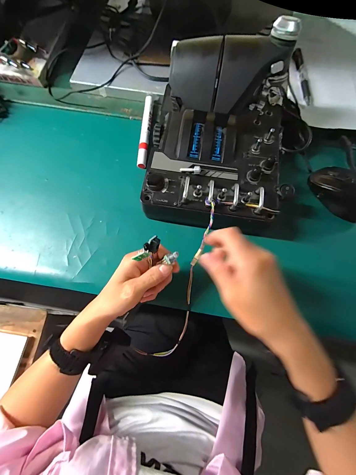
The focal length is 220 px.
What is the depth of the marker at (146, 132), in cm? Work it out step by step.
Opposite edges: (149, 94), (140, 168)
True span across the line of sight ≈ 12.7 cm
Apparent span = √((149 − 140)² + (168 − 94)²) = 75 px
Distance = focal length × true span ÷ apparent span = 220 × 12.7 ÷ 75 = 37.3 cm
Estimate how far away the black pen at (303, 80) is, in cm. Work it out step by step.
Opposite edges: (295, 49), (309, 105)
True span across the line of sight ≈ 10.2 cm
Apparent span = √((309 − 295)² + (105 − 49)²) = 58 px
Distance = focal length × true span ÷ apparent span = 220 × 10.2 ÷ 58 = 38.7 cm
